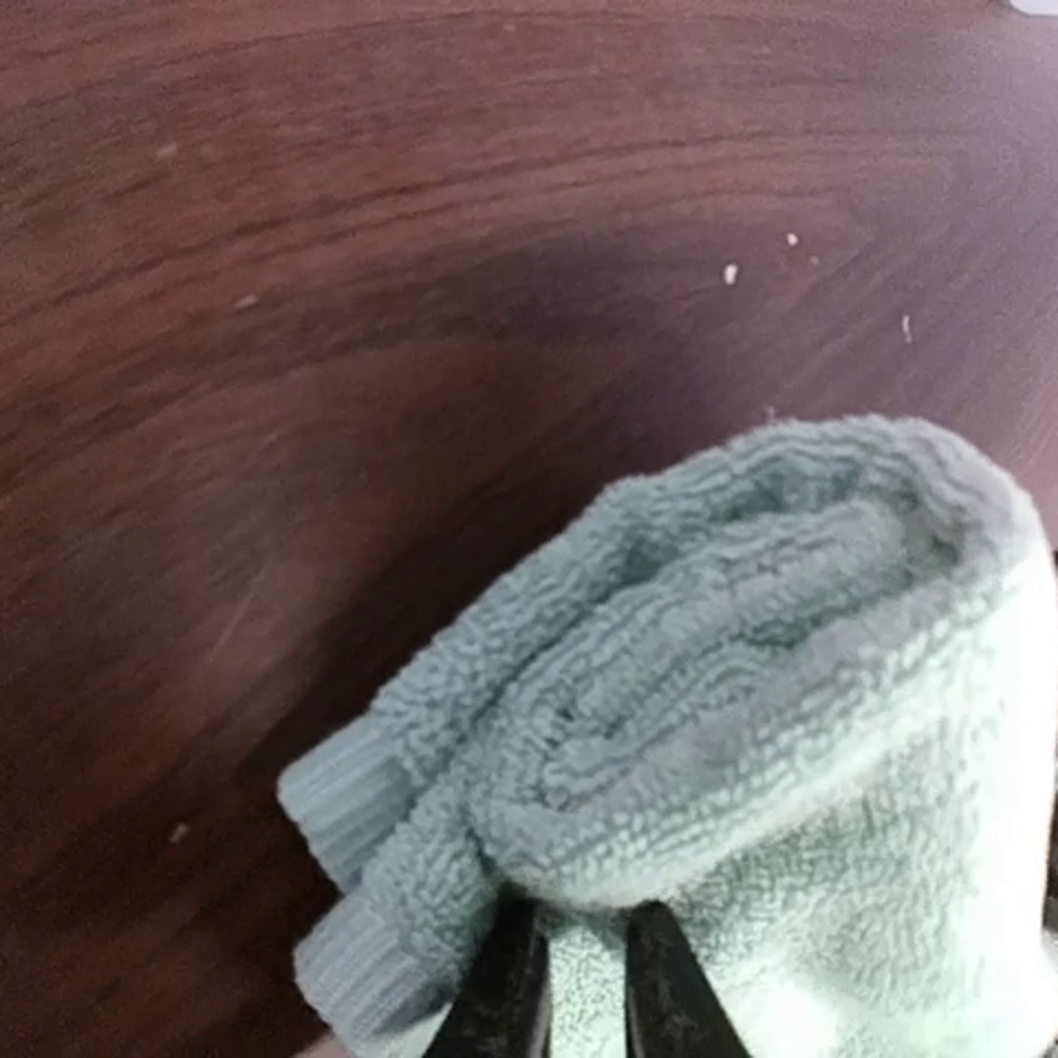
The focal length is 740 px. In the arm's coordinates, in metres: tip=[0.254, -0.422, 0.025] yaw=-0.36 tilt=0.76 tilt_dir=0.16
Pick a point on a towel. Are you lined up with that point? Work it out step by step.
Towel: pixel (761, 704)
Going straight down, the gripper lands at: (588, 936)
Gap right in the image ≈ 0.001 m
Gap up in the image ≈ 0.040 m
Image right, in the arm's axes = (cos(yaw), sin(yaw)) = (cos(-0.36), sin(-0.36)) = (0.936, -0.352)
Image up, in the arm's axes = (-sin(yaw), cos(yaw)) = (0.352, 0.936)
Move = gap right × image right + gap up × image up = 0.001 × (0.936, -0.352) + 0.040 × (0.352, 0.936) = (0.015, 0.037) m
Goal = tip + move = (0.254, -0.422) + (0.015, 0.037) = (0.269, -0.385) m
Distance to move = √(0.015² + 0.037²) = 0.040 m
Lined up (within 0.02 m)? 0.040 ≥ 0.02, so no
